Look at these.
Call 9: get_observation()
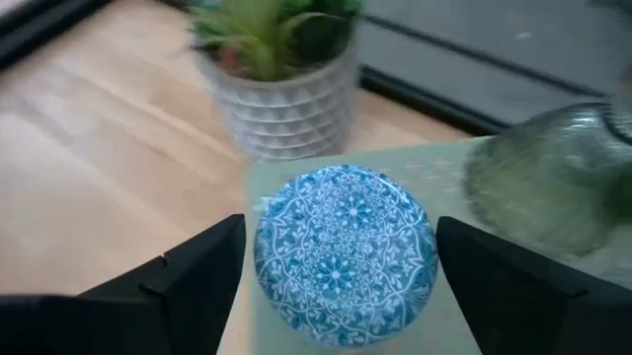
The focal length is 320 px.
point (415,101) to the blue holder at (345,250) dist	30.7 centimeters
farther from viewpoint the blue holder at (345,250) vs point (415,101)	Point (415,101)
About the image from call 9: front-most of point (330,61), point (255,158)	Point (330,61)
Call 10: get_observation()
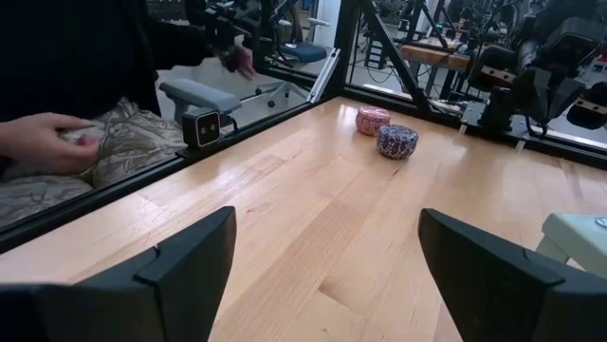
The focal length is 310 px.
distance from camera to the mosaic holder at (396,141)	47.2 centimeters
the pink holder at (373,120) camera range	54.7 centimeters
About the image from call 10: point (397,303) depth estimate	25.4 centimeters
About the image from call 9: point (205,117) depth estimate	35.9 centimeters
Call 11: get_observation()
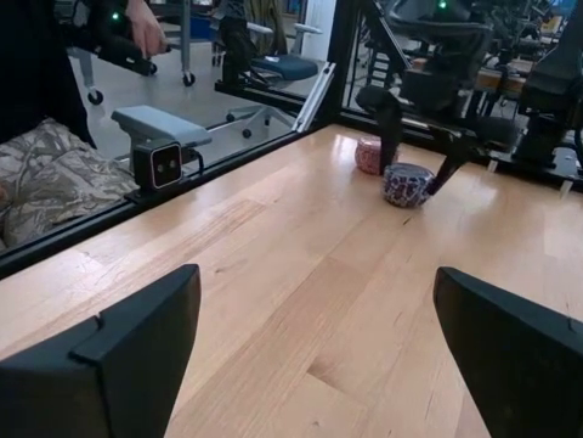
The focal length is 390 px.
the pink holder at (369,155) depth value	55.3 centimeters
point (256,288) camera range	32.4 centimeters
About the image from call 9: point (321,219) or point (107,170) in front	Point (321,219)
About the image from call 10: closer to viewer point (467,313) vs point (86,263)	Point (467,313)
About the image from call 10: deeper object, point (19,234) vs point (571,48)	Point (571,48)
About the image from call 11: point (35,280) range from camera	30.0 centimeters
